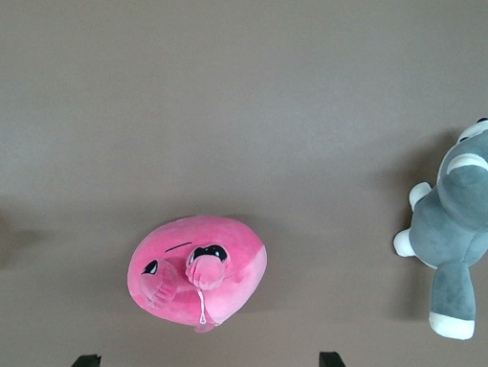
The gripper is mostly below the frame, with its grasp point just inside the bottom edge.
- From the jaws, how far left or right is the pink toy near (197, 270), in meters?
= left 0.026
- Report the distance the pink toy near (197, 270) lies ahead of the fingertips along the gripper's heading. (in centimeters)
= 22.7
